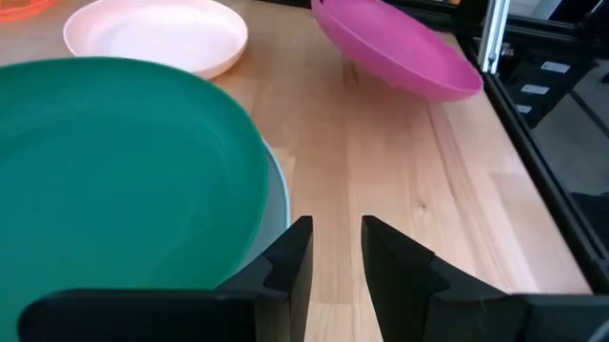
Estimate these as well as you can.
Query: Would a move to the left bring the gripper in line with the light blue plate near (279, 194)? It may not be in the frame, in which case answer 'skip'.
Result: Yep
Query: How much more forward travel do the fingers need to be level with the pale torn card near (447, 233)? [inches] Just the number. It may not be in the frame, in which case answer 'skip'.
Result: skip
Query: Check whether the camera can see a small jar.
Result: Nope
